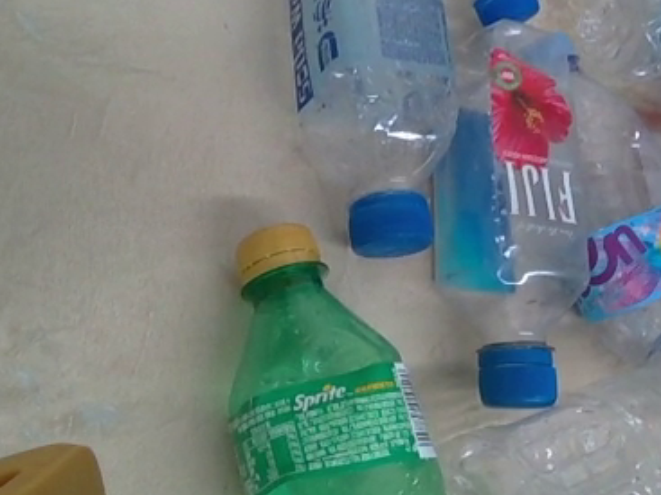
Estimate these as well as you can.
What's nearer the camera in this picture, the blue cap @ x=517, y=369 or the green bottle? the green bottle
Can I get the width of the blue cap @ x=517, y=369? around 3.0 cm
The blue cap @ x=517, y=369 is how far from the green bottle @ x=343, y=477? around 9.3 cm
